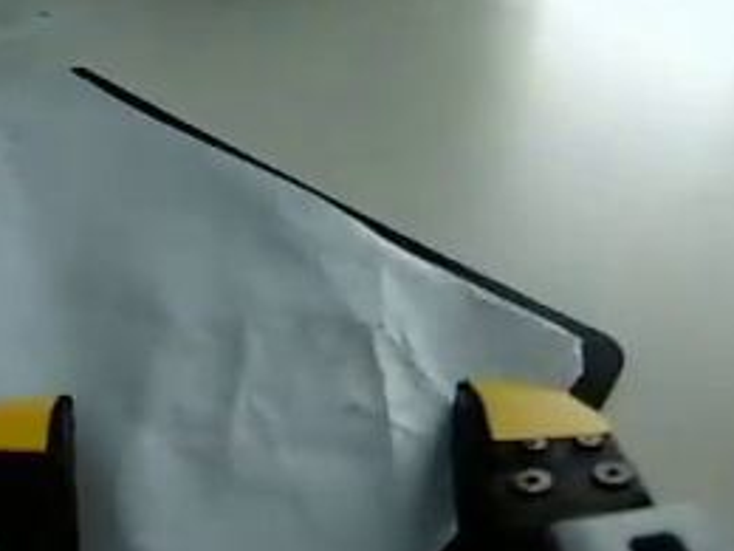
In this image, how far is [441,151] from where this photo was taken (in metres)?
0.25

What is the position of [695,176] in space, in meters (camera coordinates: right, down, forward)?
(0.149, -0.034, 0.237)

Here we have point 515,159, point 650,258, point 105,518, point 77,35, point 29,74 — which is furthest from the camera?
point 77,35

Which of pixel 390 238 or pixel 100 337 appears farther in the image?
pixel 390 238

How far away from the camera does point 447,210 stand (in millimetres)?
211

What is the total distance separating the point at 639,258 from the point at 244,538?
155 millimetres

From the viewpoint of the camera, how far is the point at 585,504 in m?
0.08

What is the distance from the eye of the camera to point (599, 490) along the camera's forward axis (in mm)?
86

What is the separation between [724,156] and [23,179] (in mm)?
311

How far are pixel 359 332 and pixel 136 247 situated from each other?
7.4cm

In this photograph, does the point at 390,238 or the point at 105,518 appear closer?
the point at 105,518

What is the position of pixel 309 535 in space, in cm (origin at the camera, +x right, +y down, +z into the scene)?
(-0.9, 4.9, 10.3)

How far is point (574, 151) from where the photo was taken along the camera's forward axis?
0.25m

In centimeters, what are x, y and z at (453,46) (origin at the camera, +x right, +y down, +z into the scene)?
(5.8, -14.3, 35.8)

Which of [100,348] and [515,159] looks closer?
[100,348]

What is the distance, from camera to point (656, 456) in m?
0.13

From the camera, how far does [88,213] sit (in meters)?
0.18

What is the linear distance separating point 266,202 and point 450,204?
0.222ft

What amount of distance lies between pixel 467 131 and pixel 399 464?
0.597ft

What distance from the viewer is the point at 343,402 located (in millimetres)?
127

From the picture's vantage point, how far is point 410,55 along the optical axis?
34.1 cm

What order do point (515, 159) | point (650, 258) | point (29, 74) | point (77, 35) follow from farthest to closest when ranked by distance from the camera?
point (77, 35)
point (29, 74)
point (515, 159)
point (650, 258)

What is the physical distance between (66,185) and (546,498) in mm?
184
